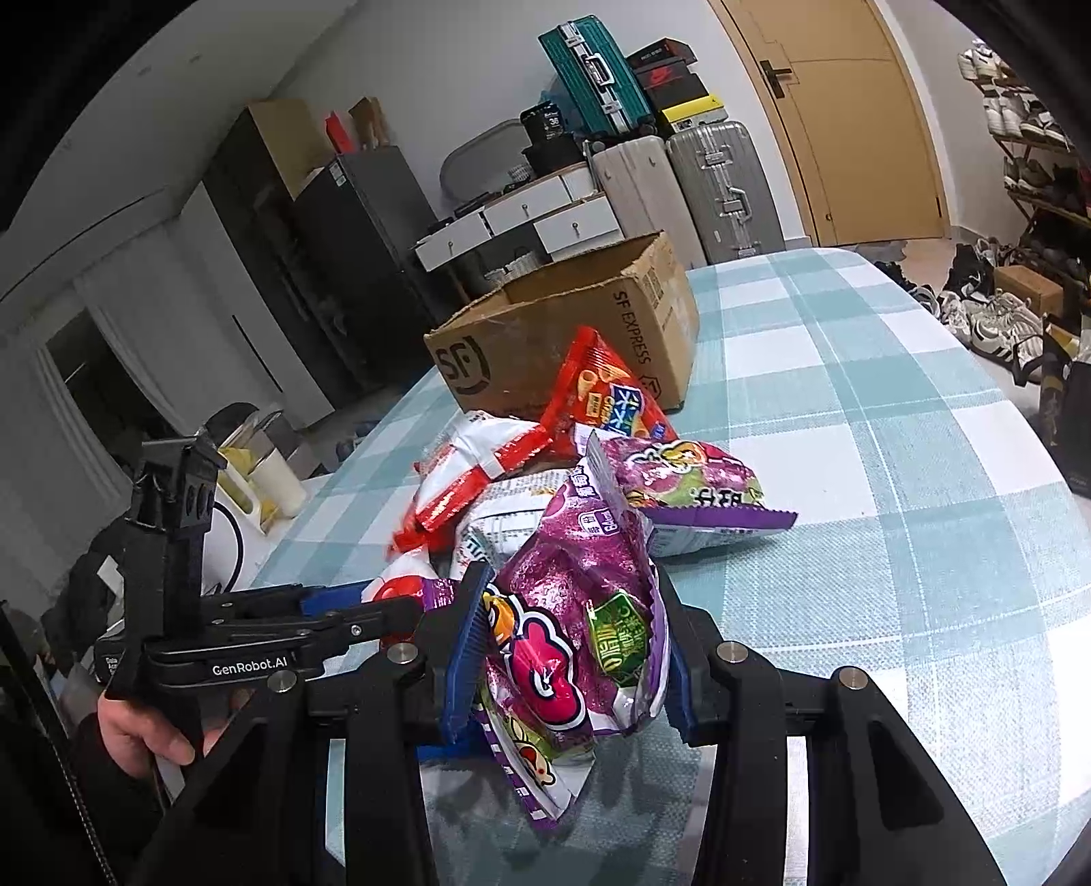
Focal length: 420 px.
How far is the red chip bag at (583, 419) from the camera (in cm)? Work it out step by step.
Physical size: about 6.9 cm
Opposite edges: (553, 445), (635, 376)
Apparent size = sqrt((635 - 553)^2 + (445 - 376)^2) = 107 px
Distance from the camera = focal length * physical size / apparent size = 420 * 6.9 / 107 = 27.1 cm
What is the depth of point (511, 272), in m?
1.992
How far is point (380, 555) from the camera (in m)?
0.338
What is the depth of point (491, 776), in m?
0.153
